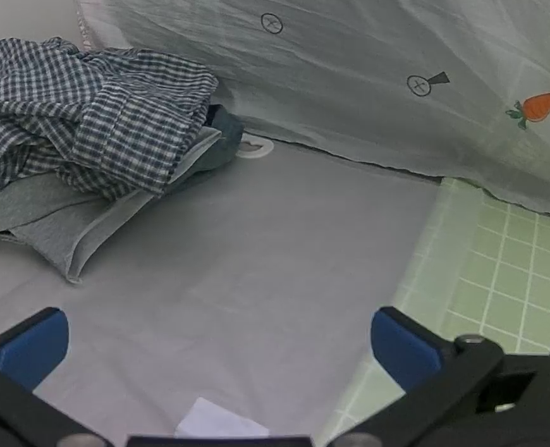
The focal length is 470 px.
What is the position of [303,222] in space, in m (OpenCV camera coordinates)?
(0.026, -0.001, 0.423)

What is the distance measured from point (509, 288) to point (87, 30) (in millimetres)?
704

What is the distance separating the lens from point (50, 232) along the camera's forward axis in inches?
15.38

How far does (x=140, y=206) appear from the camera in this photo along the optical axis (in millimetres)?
429

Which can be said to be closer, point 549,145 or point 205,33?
point 549,145

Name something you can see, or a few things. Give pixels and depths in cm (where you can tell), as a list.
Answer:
- grey garment (50, 224): 39.6 cm
- dark blue garment (228, 138)
- small white paper (214, 417): 27.1 cm
- grey sheet (246, 262): 38.1 cm
- crumpled blue-and-white checked shirt (62, 129): 39.1 cm

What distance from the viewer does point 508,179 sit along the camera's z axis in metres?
0.463

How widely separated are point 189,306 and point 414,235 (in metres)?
0.210

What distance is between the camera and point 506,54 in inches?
15.49

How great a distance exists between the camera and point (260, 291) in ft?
1.170

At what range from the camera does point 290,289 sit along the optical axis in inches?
14.06

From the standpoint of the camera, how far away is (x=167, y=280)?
363mm

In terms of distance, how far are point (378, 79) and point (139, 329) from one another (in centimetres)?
35.1

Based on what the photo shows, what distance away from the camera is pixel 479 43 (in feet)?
1.306

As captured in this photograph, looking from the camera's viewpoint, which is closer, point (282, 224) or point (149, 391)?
point (149, 391)

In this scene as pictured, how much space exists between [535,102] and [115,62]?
1.656ft

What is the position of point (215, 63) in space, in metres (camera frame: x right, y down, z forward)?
(-0.074, -0.204, 0.571)
